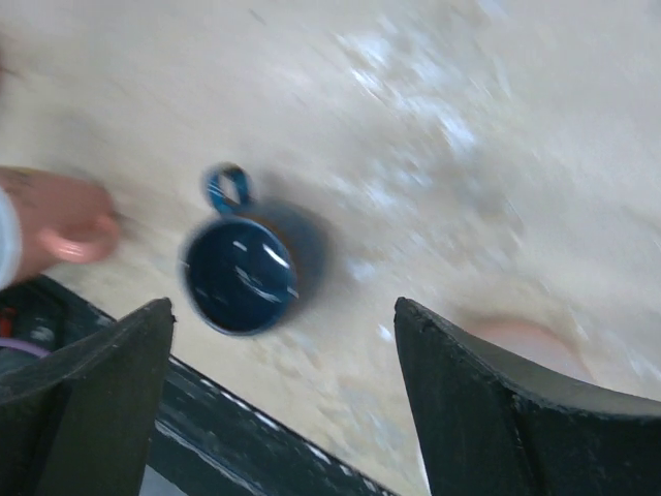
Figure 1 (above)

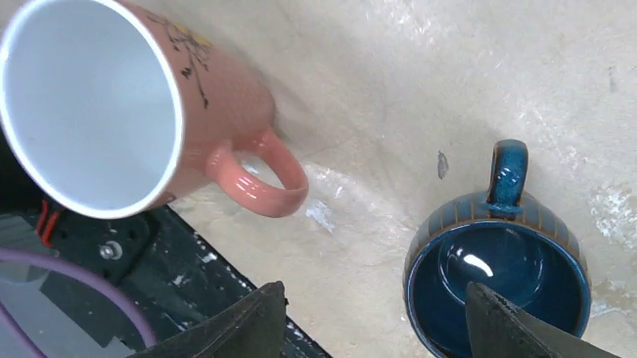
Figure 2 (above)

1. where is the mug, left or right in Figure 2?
left
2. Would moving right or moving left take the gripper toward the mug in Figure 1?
left
